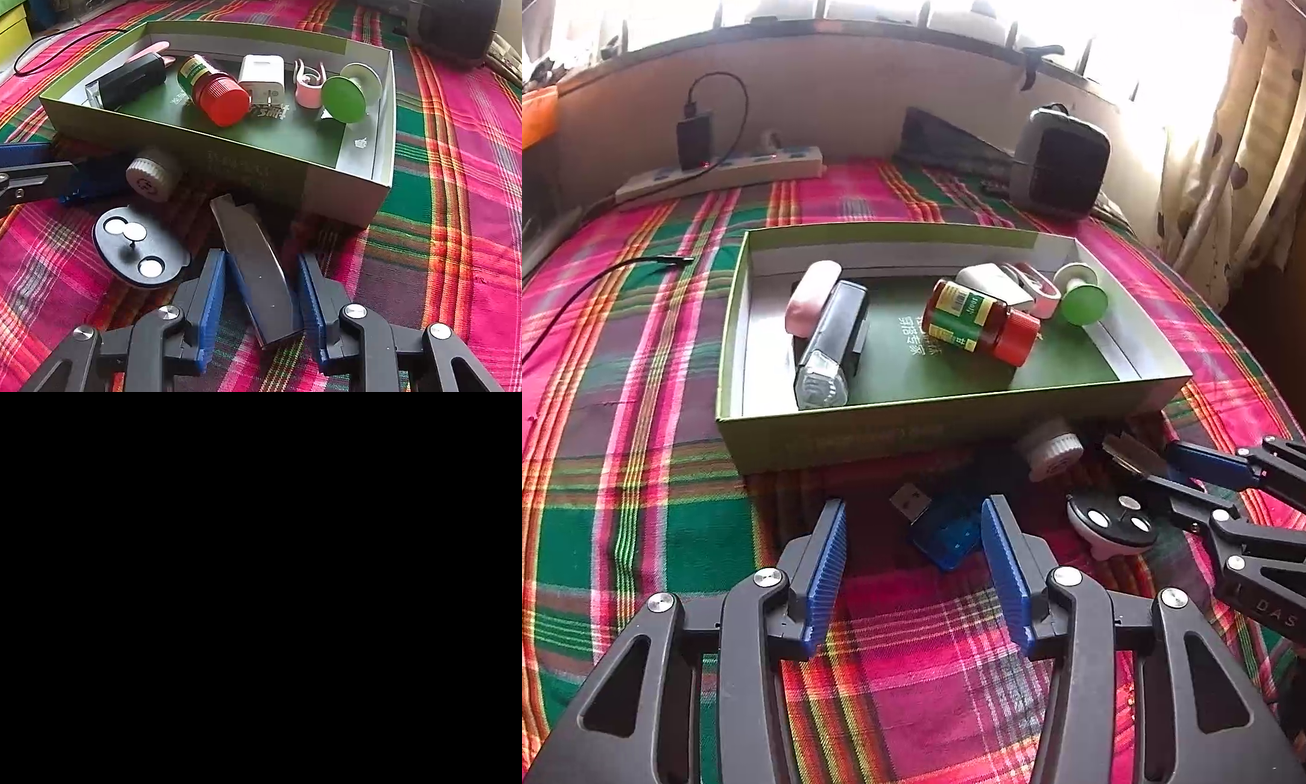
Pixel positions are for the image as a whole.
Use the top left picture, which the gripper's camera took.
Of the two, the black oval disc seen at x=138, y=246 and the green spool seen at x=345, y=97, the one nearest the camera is the black oval disc.
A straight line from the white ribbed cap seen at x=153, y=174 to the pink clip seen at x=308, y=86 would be 11.9 cm long.
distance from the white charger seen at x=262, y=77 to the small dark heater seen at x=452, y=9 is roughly 26.9 cm
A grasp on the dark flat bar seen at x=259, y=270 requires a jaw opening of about 2.0 cm.
